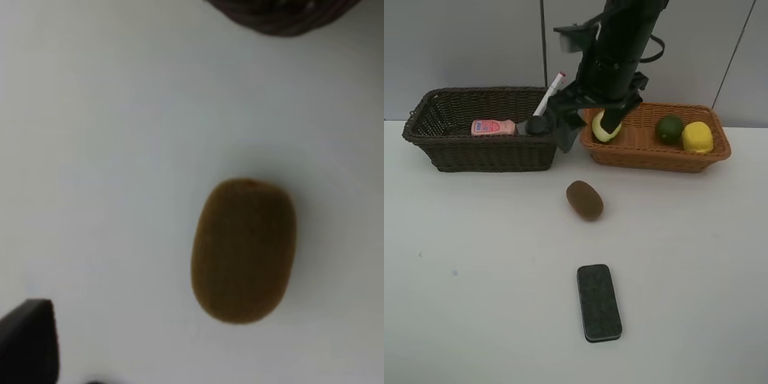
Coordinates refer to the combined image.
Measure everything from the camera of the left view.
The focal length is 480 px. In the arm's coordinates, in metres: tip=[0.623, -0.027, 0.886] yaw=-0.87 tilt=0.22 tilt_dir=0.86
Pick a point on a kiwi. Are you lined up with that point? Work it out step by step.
Kiwi: at (243, 250)
Going straight down, the gripper lands at: (228, 214)
Error right in the image ≈ 0.007 m
Error up in the image ≈ -0.018 m
Image right, in the arm's axes = (cos(yaw), sin(yaw)) = (cos(-0.87), sin(-0.87)) = (0.645, -0.764)
Image up, in the arm's axes = (-sin(yaw), cos(yaw)) = (0.764, 0.645)
Move = error right × image right + error up × image up = 0.007 × (0.645, -0.764) + (-0.018) × (0.764, 0.645) = (-0.009, -0.017) m
New position = tip + move = (0.623, -0.027) + (-0.009, -0.017) = (0.614, -0.044) m
Length of the move = √((-0.009)² + (-0.017)²) = 0.019 m
Lined up (within 0.02 m)? 0.019 < 0.02, so yes
